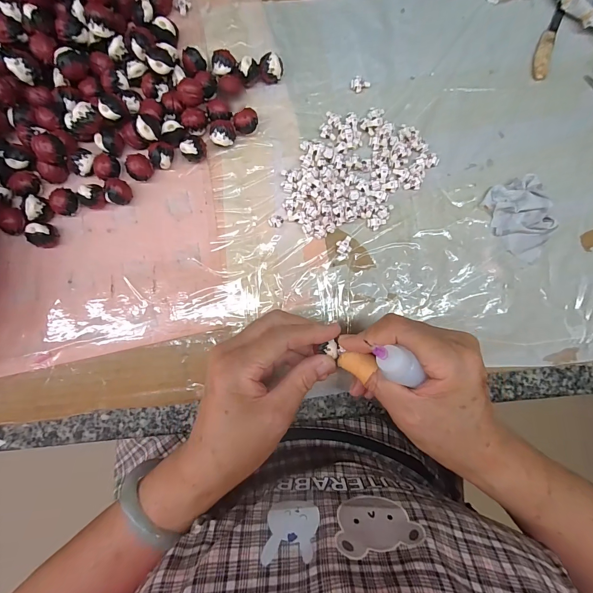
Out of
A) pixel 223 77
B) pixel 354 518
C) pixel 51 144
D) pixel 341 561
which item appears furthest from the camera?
pixel 223 77

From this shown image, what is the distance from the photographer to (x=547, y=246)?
281mm

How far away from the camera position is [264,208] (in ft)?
0.888

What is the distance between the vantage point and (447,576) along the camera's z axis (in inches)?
6.57

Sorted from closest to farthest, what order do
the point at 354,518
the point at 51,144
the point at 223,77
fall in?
the point at 354,518 < the point at 51,144 < the point at 223,77

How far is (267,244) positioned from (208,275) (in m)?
0.055

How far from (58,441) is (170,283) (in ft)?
0.502

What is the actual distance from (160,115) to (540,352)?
1.233ft

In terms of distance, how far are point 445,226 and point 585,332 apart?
15.7 centimetres

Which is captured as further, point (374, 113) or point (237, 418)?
point (374, 113)

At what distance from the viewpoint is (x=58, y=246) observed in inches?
10.13

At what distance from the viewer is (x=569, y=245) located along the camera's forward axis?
0.944ft

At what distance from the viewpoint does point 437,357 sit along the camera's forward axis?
0.186 m

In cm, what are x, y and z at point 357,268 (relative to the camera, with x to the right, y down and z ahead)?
(5.2, -2.4, 27.6)

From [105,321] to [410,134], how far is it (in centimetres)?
29.8

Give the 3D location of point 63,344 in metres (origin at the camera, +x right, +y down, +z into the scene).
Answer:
(-0.184, 0.038, 0.254)

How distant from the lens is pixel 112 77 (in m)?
0.250

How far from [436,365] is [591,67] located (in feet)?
1.123

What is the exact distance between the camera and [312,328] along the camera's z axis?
223mm

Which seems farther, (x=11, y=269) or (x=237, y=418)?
(x=11, y=269)

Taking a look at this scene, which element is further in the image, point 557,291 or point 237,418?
point 557,291

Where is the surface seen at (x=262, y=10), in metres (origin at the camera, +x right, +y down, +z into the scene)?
(-0.030, -0.253, 0.285)

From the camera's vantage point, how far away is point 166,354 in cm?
26.0
